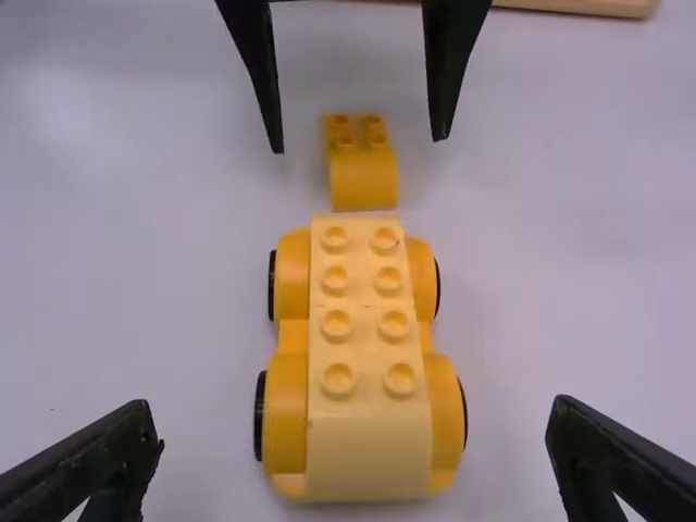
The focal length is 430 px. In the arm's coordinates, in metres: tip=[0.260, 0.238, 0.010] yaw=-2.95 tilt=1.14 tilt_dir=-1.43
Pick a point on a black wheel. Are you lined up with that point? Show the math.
Black wheel: pixel (262, 375)
Spot straight below the gripper: (346, 442)
Error right in the image ≈ -0.023 m
Error up in the image ≈ 0.021 m
Image right, in the arm's axes = (cos(yaw), sin(yaw)) = (cos(-2.95), sin(-2.95)) = (-0.982, -0.190)
Image up, in the arm's axes = (-sin(yaw), cos(yaw)) = (0.190, -0.982)
Move = error right × image right + error up × image up = -0.023 × (-0.982, -0.190) + 0.021 × (0.190, -0.982) = (0.027, -0.016) m
New position = tip + move = (0.260, 0.238) + (0.027, -0.016) = (0.287, 0.222) m
Distance to move = √(0.027² + (-0.016)²) = 0.031 m
Lined up (within 0.02 m)? 0.031 ≥ 0.02, so no
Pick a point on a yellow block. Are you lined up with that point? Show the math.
Yellow block: pixel (361, 158)
Spot straight below the gripper: (346, 442)
Error right in the image ≈ 0.008 m
Error up in the image ≈ 0.130 m
Image right, in the arm's axes = (cos(yaw), sin(yaw)) = (cos(-2.95), sin(-2.95)) = (-0.982, -0.190)
Image up, in the arm's axes = (-sin(yaw), cos(yaw)) = (0.190, -0.982)
Move = error right × image right + error up × image up = 0.008 × (-0.982, -0.190) + 0.130 × (0.190, -0.982) = (0.017, -0.129) m
New position = tip + move = (0.260, 0.238) + (0.017, -0.129) = (0.277, 0.109) m
Distance to move = √(0.017² + (-0.129)²) = 0.130 m
Lined up (within 0.02 m)? 0.130 ≥ 0.02, so no
